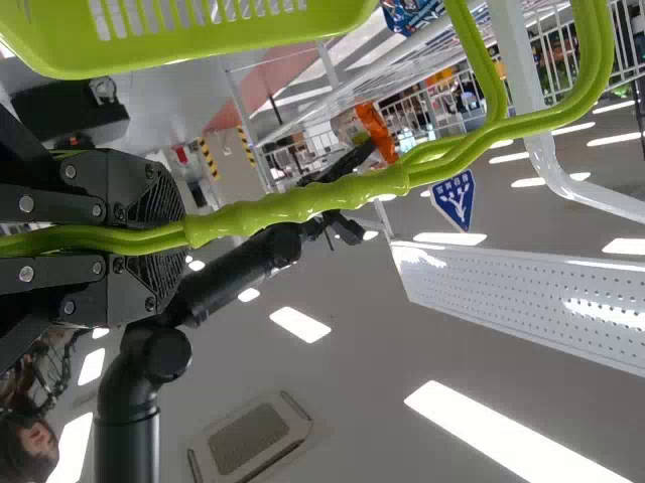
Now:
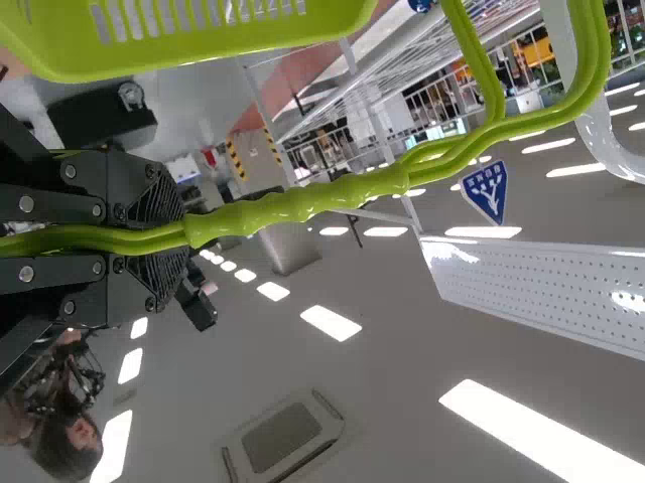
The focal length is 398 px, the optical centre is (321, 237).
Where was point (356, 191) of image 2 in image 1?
moved
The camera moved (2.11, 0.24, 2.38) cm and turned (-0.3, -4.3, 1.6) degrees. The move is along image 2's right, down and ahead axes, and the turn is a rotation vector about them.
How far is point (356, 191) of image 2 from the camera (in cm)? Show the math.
Match in image 1: it moved, so can't triangulate
Depth by eye ≈ 14.0 cm
